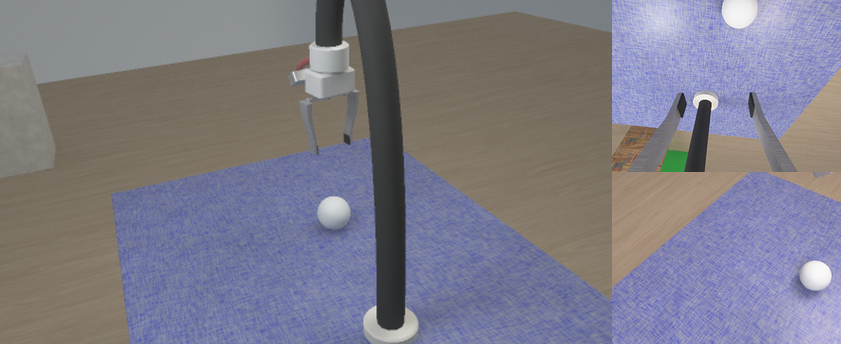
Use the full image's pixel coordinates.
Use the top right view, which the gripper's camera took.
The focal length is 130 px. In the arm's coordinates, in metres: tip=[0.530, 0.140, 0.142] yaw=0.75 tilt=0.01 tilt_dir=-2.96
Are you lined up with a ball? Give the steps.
Ball: at (740, 8)
Going straight down, the gripper lands at: (722, 30)
Error right in the picture: about 0.035 m
Error up in the picture: about 0.064 m
Picture right, in the arm's axes = (cos(yaw), sin(yaw)) = (cos(0.75), sin(0.75)) = (0.732, 0.682)
Picture up, in the arm's axes = (-sin(yaw), cos(yaw)) = (-0.682, 0.732)
Move = error right * picture right + error up * picture up = 0.035 * (0.732, 0.682) + 0.064 * (-0.682, 0.732) = (-0.018, 0.071) m
New position = tip + move = (0.530, 0.140) + (-0.018, 0.071) = (0.512, 0.211) m
Distance to move = sqrt((-0.018)^2 + 0.071^2) = 0.073 m
Lined up (within 0.02 m)? 0.073 >= 0.02, so no
